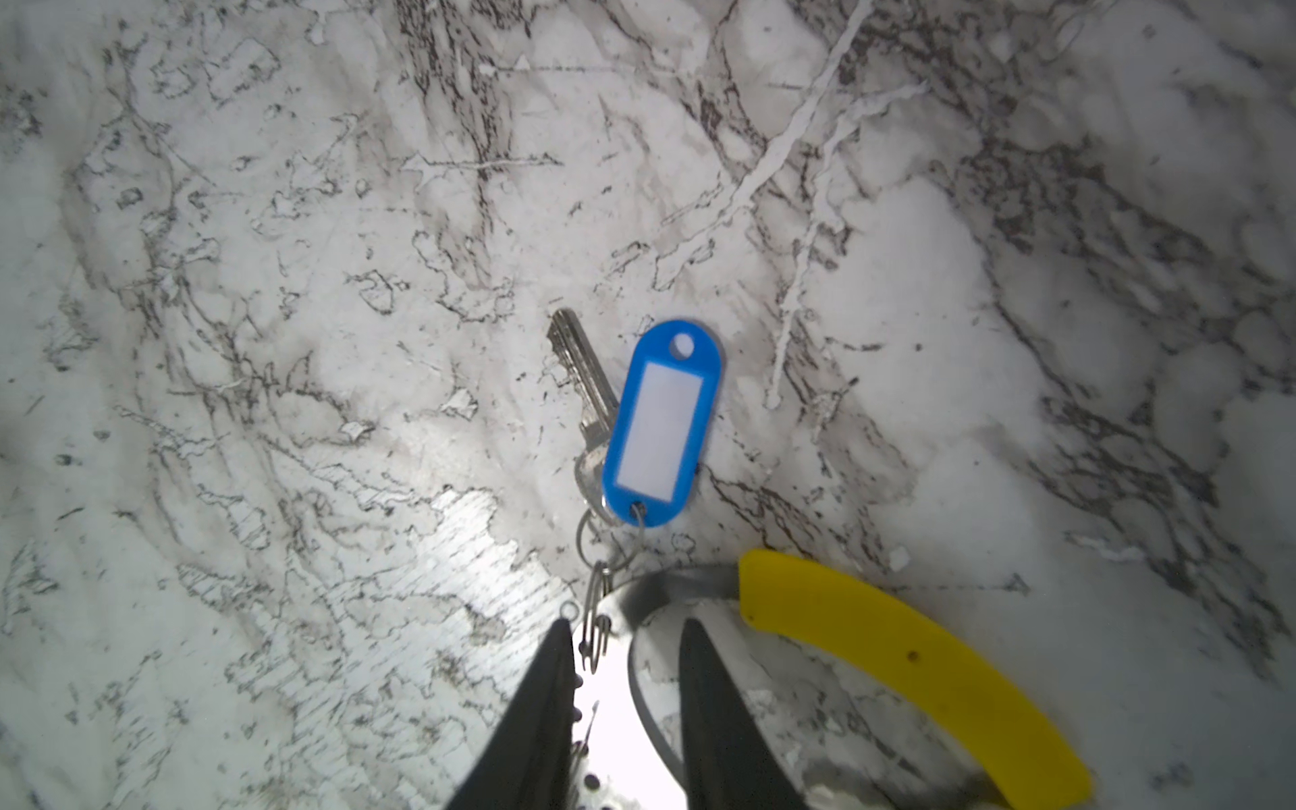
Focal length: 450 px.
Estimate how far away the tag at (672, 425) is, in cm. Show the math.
Actual span ≈ 2.2 cm
Endpoints: (618, 412), (705, 434)
Span in the image = sqrt((705 - 618)^2 + (434 - 412)^2) = 90 px
Distance = focal length * actual span / span in the image = 450 * 2.2 / 90 = 11.0 cm
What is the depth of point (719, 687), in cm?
7.2
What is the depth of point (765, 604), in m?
0.106
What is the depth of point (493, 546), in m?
0.122
